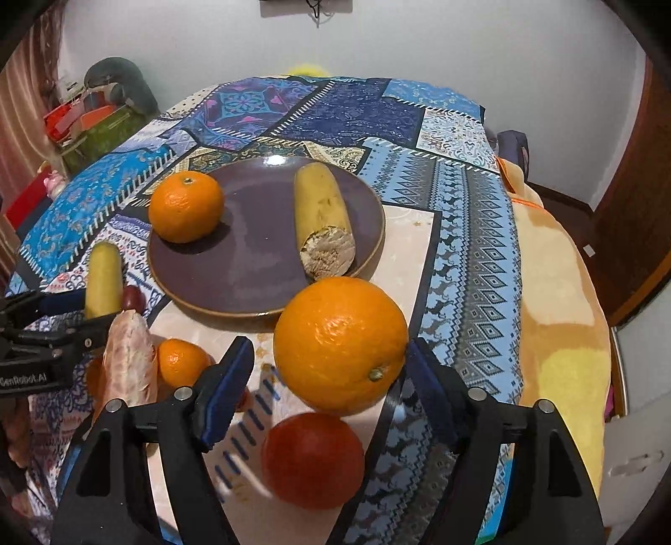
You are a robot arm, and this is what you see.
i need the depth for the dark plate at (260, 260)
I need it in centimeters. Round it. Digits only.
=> 18
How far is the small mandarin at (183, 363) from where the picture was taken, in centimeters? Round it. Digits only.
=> 12
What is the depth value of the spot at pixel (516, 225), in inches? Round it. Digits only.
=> 8
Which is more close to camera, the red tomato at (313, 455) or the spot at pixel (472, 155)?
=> red tomato at (313, 455)
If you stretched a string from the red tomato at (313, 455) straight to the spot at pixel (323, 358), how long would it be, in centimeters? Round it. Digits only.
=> 4
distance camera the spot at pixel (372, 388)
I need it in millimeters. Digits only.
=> 107
